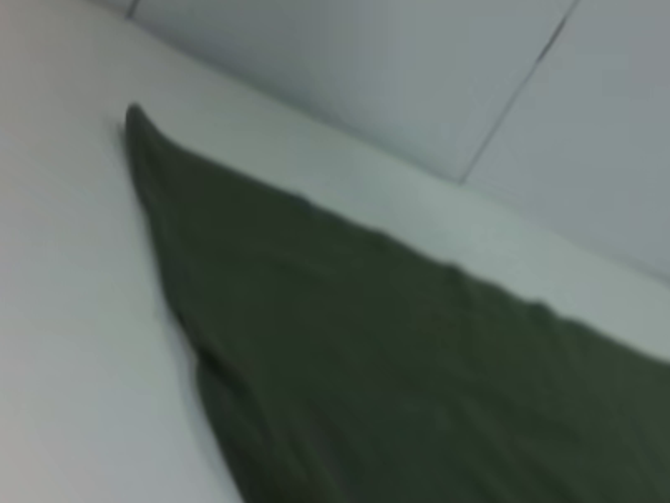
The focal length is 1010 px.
From the camera's point of view, is the spot at pixel (93, 488) more than 700 millimeters away? No
Depth to the spot at pixel (281, 40), please. Give it in mm. Number only. 991
Which object has the greater depth, the spot at pixel (378, 2) or the spot at pixel (75, 414)? spot at pixel (378, 2)
Give me the depth of the spot at pixel (262, 485). Give it in mm. Number only. 348
what's the real distance the spot at pixel (504, 123) to the spot at pixel (378, 2)
Give it in mm. Number only. 200
Tell me the distance from the viewpoint to the spot at pixel (504, 123). Give it in mm. Number only. 1100
The spot at pixel (360, 82) is how far from the camera? Give it in mm. Number only. 1032
Find the distance between the spot at pixel (262, 485) and the spot at pixel (93, 488). Give it in mm. Number only. 70
